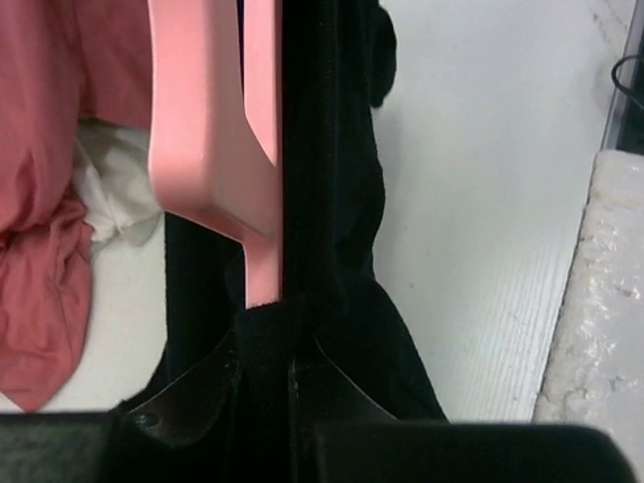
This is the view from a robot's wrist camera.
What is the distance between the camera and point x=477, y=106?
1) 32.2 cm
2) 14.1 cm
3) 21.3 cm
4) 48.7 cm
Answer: 4) 48.7 cm
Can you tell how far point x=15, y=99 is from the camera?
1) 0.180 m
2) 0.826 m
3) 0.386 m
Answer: 3) 0.386 m
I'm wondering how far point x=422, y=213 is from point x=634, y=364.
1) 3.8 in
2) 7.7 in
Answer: 2) 7.7 in
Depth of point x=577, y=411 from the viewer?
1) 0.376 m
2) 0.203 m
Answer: 1) 0.376 m
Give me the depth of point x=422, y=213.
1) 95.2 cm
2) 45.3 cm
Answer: 2) 45.3 cm
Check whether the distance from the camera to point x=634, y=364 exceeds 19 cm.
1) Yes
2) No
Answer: 1) Yes
